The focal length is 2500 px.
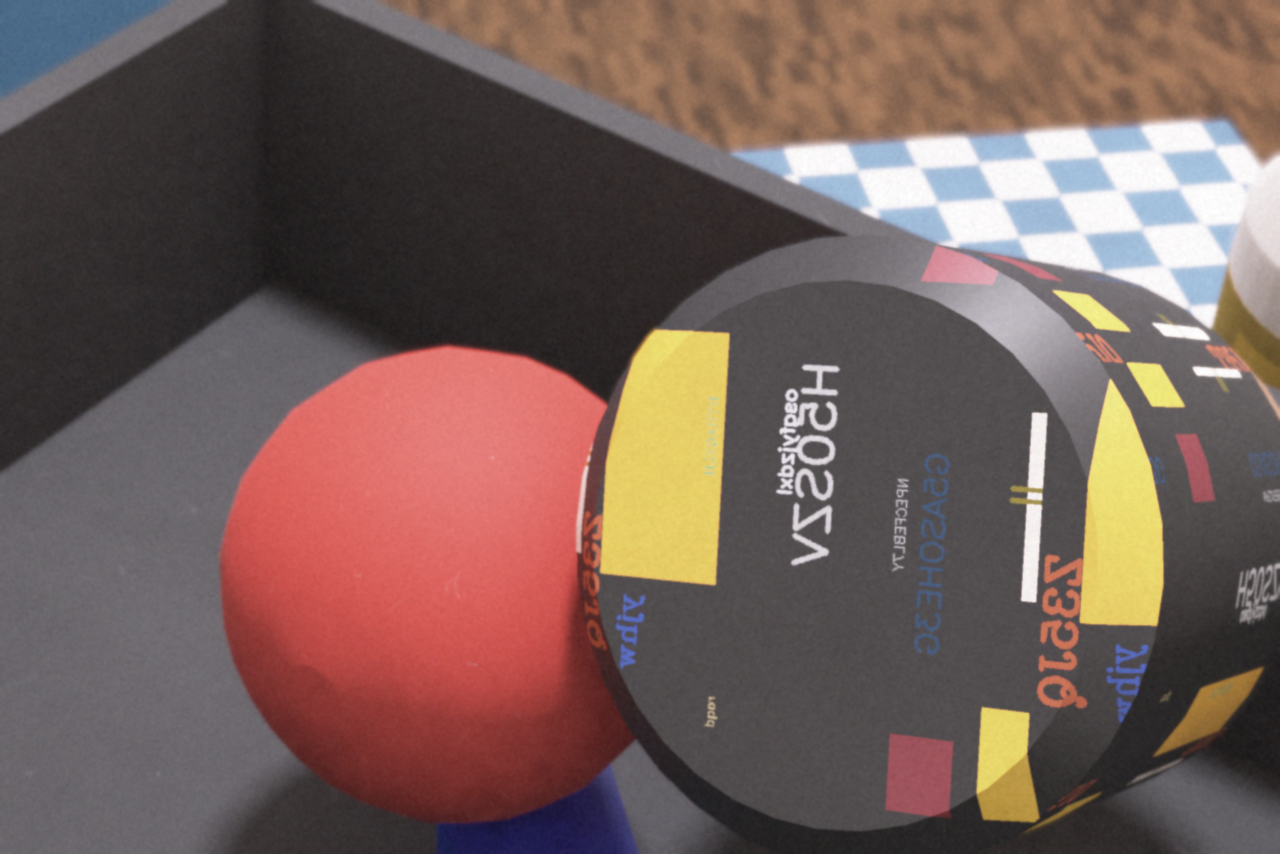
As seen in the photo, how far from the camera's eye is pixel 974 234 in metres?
0.562

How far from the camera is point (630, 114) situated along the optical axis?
0.454m

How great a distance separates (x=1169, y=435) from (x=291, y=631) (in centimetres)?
12.4

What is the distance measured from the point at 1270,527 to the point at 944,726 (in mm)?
66

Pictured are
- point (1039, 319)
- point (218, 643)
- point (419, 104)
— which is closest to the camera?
point (1039, 319)

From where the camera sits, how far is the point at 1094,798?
32.8cm

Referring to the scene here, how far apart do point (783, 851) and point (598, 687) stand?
42 mm

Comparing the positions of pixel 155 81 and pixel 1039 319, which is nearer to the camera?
pixel 1039 319

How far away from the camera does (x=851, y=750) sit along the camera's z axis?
309 millimetres

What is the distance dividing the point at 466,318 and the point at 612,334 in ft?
0.122

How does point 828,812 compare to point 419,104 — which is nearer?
point 828,812

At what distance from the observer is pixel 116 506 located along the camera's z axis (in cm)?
47.2

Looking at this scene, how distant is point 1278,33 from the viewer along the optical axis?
7.698 feet

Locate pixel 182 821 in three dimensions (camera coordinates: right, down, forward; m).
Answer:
(-0.076, 0.065, 0.414)

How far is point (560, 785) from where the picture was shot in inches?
14.11

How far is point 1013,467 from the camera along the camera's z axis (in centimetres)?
29.9

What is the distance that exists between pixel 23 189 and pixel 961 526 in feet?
0.708

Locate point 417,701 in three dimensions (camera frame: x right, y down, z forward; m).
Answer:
(-0.030, 0.038, 0.342)

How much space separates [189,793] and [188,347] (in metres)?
0.120

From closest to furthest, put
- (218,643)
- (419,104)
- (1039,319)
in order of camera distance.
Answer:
(1039,319) < (218,643) < (419,104)

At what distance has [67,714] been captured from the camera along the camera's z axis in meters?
0.431

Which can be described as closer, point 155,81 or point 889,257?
point 889,257

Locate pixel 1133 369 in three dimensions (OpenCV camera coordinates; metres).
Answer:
(0.061, -0.007, 0.310)
